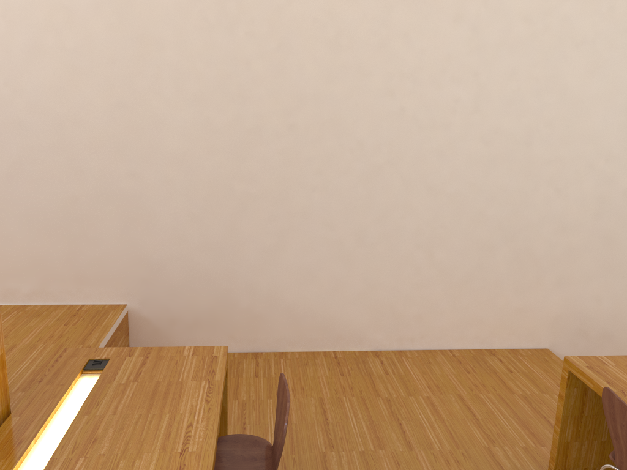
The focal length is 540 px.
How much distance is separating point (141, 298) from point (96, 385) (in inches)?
64.7

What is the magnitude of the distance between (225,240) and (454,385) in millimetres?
1824

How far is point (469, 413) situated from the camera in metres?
3.24

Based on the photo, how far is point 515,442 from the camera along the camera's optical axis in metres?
2.97

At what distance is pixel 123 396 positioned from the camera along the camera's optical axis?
2135mm

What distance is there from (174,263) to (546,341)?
2.88 meters

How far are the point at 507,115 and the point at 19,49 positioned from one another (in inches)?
127

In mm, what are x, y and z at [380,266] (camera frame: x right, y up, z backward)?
(487, -229, -3940)

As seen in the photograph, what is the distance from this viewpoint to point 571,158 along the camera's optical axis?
3.91 metres

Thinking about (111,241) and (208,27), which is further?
(111,241)

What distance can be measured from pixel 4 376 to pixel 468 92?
10.4 ft

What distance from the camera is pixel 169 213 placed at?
12.2 ft

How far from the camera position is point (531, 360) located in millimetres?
3998

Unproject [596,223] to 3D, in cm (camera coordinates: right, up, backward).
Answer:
(210, 9, -403)

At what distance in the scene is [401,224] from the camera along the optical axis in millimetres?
3887

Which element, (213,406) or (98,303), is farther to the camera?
(98,303)

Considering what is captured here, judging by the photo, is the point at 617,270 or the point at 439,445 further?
the point at 617,270

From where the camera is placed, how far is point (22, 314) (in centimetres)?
355

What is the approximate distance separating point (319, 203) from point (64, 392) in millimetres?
2114

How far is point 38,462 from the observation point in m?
1.76

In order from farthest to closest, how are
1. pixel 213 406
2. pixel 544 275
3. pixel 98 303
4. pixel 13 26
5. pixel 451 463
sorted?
pixel 544 275, pixel 98 303, pixel 13 26, pixel 451 463, pixel 213 406

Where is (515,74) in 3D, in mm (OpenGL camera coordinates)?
(1387, 1105, -3733)

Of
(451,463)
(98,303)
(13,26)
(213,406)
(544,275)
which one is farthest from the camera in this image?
(544,275)
